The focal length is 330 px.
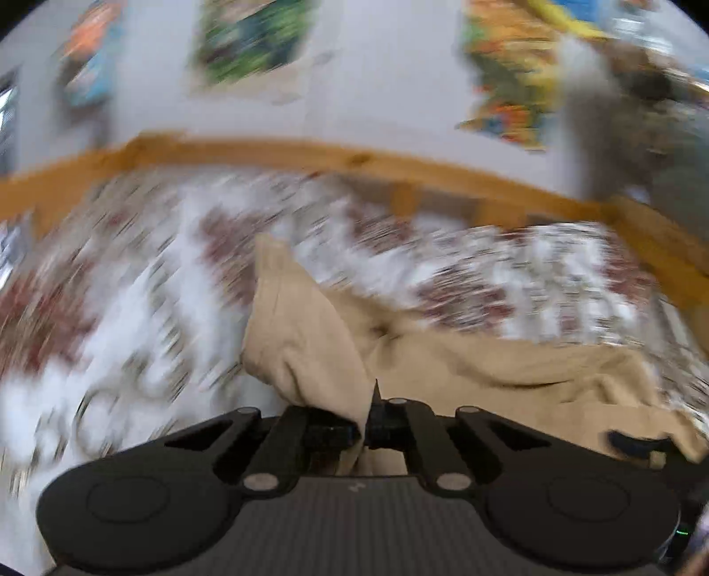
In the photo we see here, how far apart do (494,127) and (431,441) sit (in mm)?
760

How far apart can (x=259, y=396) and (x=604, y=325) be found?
0.533m

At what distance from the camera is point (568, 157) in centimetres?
65.0

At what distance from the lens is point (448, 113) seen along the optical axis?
0.606 meters

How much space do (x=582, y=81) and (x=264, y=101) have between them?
0.783 m

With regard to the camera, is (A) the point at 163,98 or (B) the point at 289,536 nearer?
(B) the point at 289,536

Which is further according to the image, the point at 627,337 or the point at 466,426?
the point at 627,337

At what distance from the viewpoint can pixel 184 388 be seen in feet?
0.826

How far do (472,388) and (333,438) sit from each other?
234 millimetres

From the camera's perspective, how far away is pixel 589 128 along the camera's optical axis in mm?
602

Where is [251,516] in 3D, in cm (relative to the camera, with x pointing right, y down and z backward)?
(-1.9, 3.8, -4.8)

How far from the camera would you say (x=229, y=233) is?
15.38 inches

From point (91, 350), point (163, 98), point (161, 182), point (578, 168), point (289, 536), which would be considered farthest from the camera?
point (578, 168)

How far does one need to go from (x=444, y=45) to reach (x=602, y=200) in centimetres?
59.9

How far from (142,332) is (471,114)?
72.7cm

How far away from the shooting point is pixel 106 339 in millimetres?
225

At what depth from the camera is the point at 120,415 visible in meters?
0.195

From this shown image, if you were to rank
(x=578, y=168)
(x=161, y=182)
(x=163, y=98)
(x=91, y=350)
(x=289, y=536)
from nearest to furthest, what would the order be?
(x=289, y=536), (x=91, y=350), (x=161, y=182), (x=163, y=98), (x=578, y=168)

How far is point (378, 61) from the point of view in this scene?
54.3cm

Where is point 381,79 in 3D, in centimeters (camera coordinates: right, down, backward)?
(4.8, -47.5, -56.4)

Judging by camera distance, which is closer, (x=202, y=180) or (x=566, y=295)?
(x=202, y=180)

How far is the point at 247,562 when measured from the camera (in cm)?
3.7

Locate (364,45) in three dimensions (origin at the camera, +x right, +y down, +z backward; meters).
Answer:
(0.012, -0.542, -0.522)
